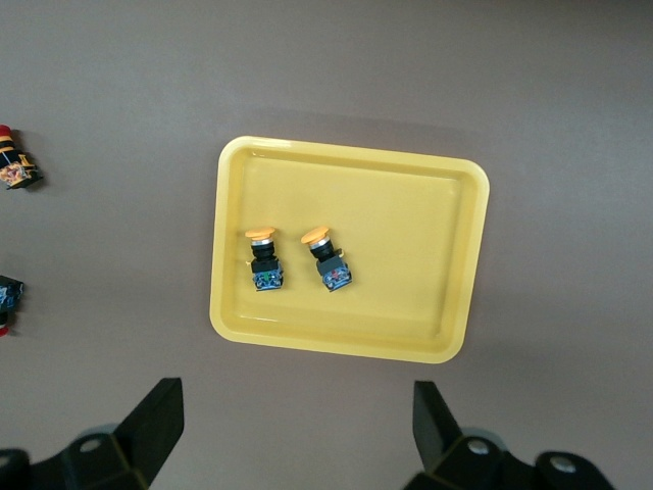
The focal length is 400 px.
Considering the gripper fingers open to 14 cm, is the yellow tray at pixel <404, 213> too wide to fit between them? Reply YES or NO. YES.
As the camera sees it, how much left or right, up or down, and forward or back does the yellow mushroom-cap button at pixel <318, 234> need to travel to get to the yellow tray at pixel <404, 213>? Right: 11.1 cm, up: 2.7 cm and forward: 2.5 cm.
